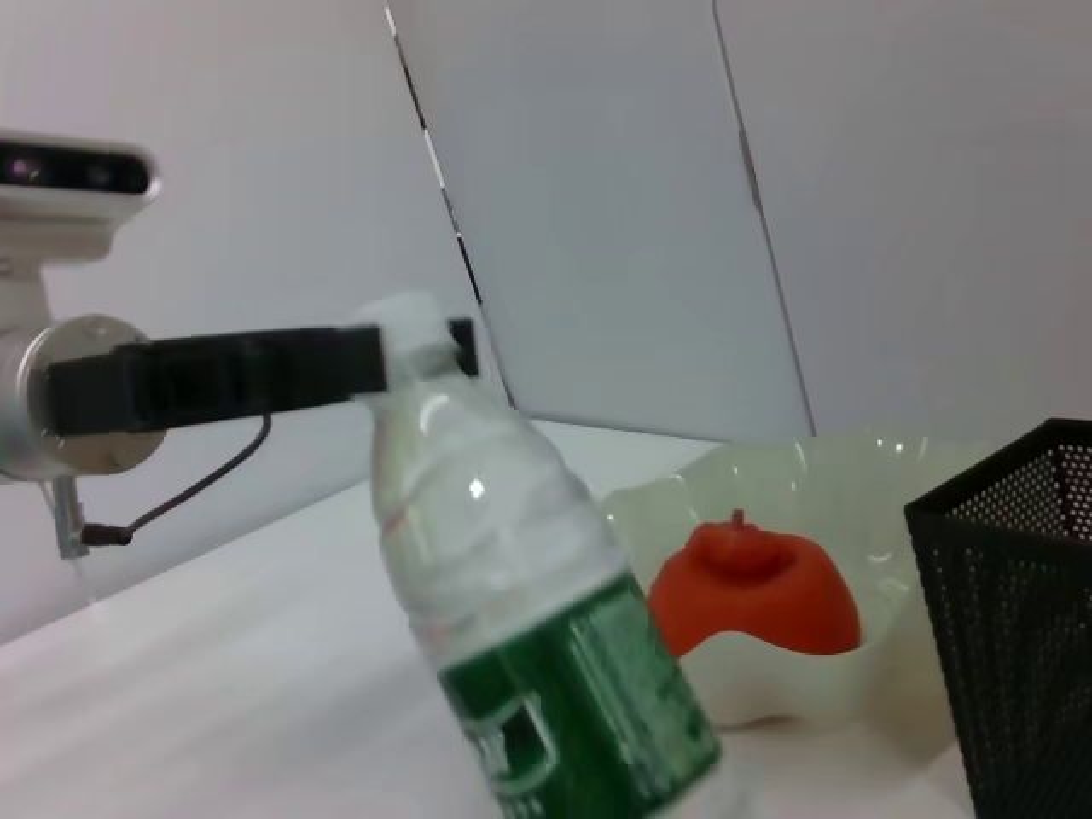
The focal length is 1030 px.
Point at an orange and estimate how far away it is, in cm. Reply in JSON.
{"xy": [760, 589], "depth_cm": 40.6}
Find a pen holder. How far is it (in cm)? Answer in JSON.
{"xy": [1024, 598], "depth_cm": 27.6}
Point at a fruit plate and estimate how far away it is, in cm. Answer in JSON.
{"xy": [871, 470], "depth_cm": 51.6}
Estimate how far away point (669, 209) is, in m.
0.701
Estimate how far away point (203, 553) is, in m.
0.888
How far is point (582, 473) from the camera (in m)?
0.777
